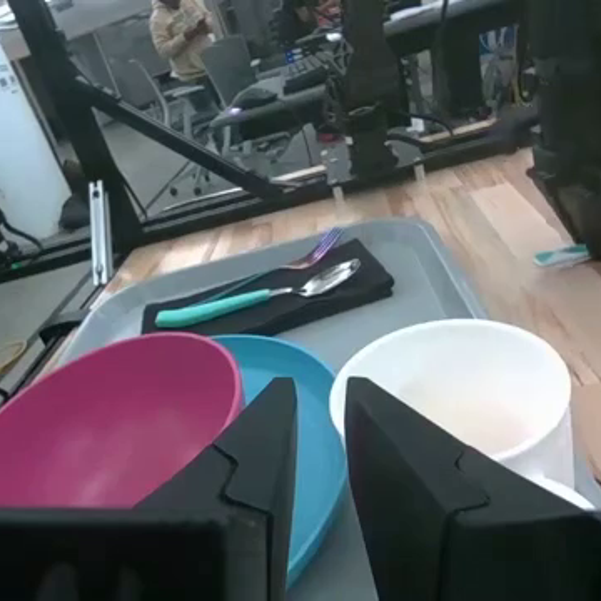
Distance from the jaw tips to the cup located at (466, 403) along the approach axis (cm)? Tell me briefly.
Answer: 11 centimetres.
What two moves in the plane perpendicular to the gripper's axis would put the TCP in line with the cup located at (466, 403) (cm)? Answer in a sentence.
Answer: Move the gripper 8 centimetres right and 7 centimetres down.
